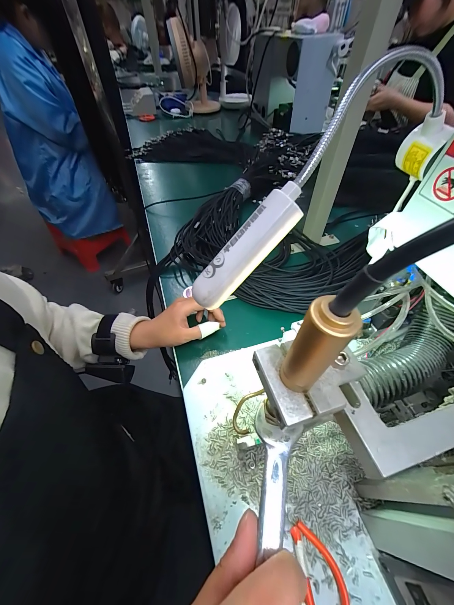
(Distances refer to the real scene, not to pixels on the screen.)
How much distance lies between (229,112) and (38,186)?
1.141 m

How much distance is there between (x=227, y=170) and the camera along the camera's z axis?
85.4 centimetres

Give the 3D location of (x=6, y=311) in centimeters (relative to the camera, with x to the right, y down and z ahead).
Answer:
(-19.2, 0.7, 20.5)

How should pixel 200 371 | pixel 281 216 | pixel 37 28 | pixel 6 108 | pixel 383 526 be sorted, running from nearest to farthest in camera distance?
pixel 281 216 → pixel 383 526 → pixel 200 371 → pixel 37 28 → pixel 6 108

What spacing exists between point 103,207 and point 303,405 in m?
1.700

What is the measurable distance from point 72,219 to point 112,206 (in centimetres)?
23.8

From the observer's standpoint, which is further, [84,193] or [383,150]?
[84,193]

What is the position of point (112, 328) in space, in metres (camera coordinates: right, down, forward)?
(-0.173, 0.039, 0.357)

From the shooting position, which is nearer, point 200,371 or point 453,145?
point 453,145

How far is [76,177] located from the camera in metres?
1.290

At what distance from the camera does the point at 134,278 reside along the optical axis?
1502mm

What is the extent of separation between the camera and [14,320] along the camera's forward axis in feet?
0.692

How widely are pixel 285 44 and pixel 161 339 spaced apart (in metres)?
1.128

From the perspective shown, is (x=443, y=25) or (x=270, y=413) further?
(x=443, y=25)

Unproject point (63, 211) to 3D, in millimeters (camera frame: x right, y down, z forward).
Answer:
(-944, -526, 1365)

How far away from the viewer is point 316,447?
10.77 inches

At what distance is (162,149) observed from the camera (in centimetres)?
95.9

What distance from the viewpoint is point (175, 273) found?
477 millimetres

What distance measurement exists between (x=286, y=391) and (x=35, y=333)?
0.252 metres

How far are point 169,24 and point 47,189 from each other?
3.271 ft

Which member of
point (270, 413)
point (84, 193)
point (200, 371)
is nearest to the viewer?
point (270, 413)

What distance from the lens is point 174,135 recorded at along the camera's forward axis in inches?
41.34

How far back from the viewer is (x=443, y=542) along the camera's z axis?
0.490 ft
